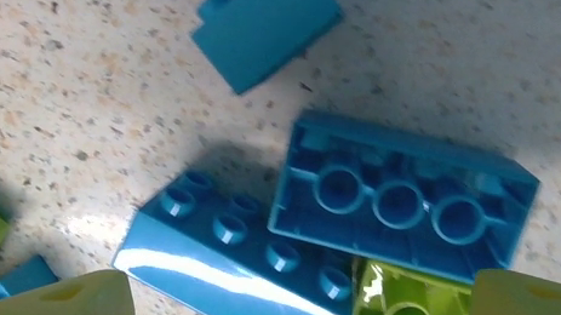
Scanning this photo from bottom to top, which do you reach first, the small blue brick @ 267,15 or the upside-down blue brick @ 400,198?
The upside-down blue brick
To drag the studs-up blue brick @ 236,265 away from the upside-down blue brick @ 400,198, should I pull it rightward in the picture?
No
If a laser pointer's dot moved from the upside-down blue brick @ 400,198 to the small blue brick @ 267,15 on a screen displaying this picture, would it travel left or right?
Left
